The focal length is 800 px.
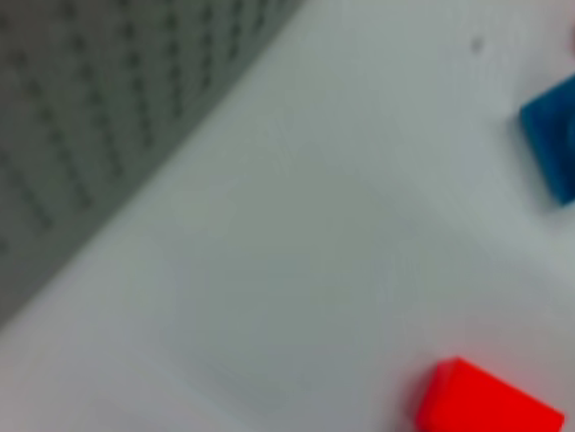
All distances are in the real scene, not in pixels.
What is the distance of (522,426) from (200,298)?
92 millimetres

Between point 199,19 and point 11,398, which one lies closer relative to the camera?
point 199,19

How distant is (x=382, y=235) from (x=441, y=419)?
0.056 m

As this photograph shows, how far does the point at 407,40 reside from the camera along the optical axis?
0.832ft

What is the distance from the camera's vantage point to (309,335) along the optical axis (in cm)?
22.8

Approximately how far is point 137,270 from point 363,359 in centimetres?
6.9

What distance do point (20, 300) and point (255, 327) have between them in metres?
0.064

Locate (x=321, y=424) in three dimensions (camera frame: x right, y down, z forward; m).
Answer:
(0.009, 0.058, 0.222)

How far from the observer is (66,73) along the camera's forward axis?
132 mm

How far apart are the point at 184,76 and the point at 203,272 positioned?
0.067 metres

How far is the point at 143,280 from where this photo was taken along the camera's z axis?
22.7 cm

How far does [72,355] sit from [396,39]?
136 mm

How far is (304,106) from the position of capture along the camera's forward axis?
0.245 meters

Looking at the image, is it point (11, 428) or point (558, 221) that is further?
point (558, 221)

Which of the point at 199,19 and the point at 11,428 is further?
the point at 11,428

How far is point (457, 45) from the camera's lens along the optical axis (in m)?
0.255

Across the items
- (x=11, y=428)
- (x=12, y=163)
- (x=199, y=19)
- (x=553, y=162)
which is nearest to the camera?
(x=12, y=163)

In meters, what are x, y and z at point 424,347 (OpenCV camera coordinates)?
(0.039, 0.038, 0.231)

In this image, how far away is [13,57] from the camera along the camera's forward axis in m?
0.115

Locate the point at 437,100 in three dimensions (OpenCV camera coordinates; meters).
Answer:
(0.046, -0.035, 0.250)

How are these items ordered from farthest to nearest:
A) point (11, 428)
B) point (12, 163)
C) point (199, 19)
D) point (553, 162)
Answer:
point (553, 162) → point (11, 428) → point (199, 19) → point (12, 163)

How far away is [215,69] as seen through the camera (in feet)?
0.648

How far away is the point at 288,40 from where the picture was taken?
250mm
